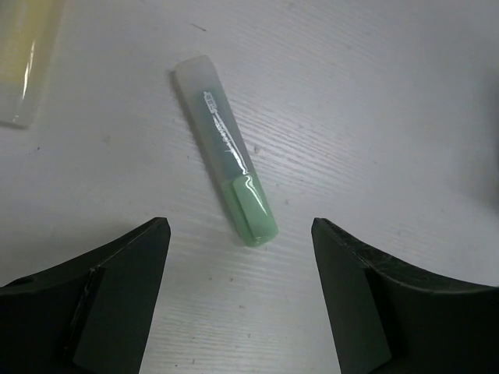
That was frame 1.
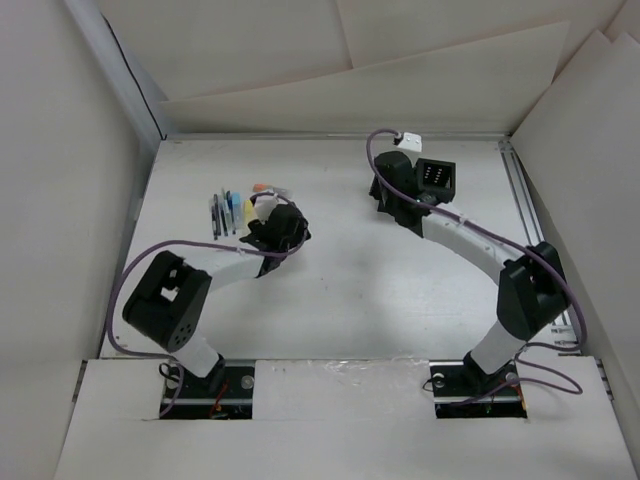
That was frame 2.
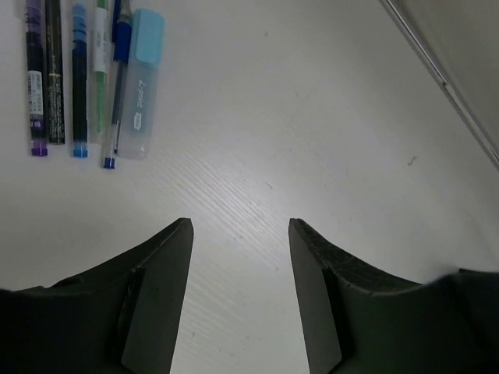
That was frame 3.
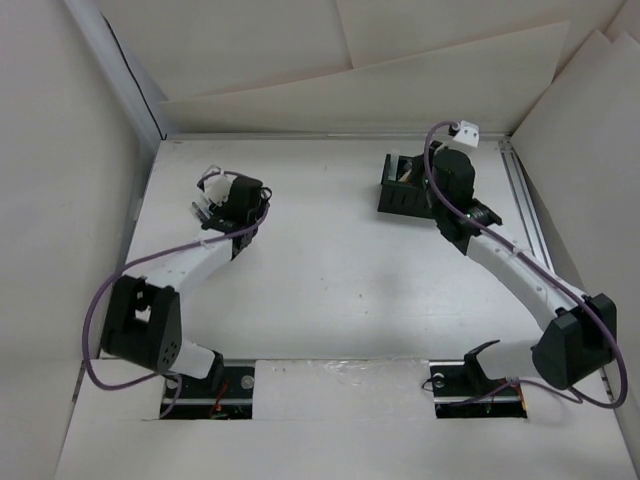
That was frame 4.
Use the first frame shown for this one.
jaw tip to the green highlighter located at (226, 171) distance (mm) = 41
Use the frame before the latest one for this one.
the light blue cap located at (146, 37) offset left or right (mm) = left by 76
